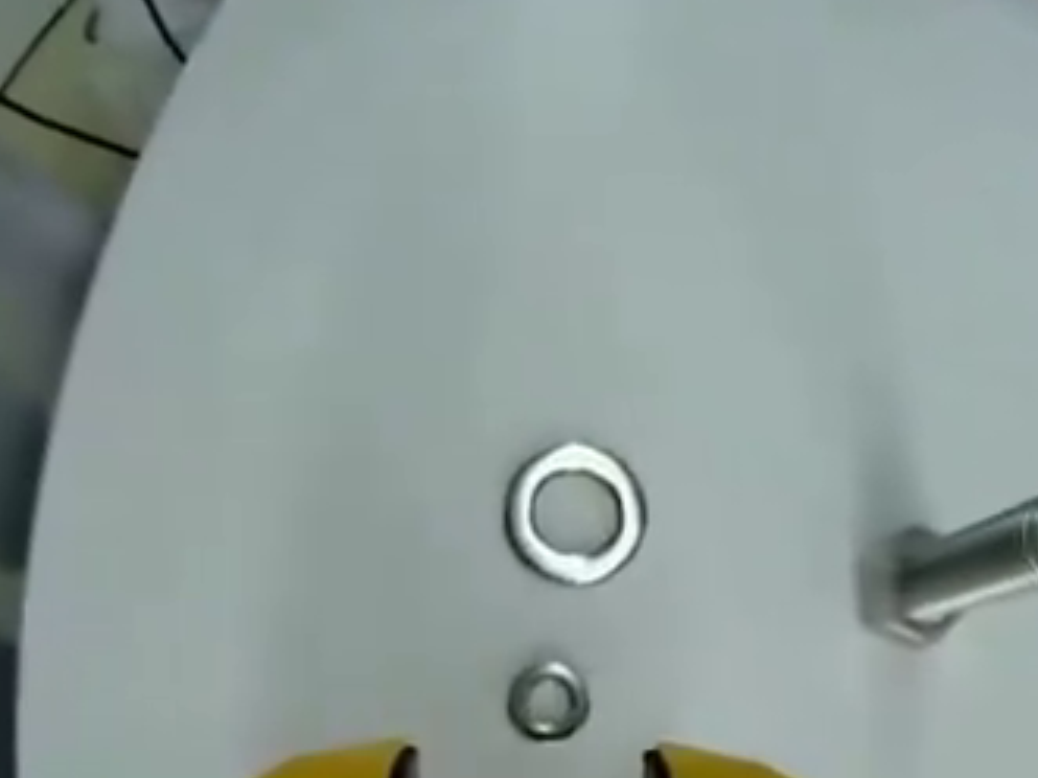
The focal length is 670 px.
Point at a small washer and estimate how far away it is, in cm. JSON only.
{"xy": [578, 572], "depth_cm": 15.8}
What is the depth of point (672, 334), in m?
0.18
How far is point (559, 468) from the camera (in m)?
0.17
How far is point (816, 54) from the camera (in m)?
0.22
